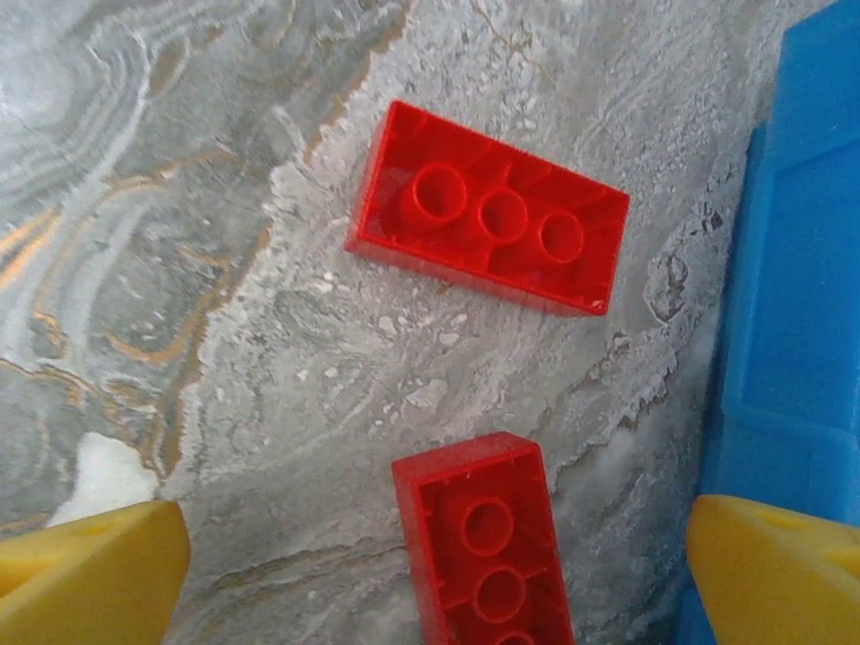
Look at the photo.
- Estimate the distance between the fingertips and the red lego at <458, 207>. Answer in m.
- The fingertips are 0.067 meters from the red lego at <458, 207>.
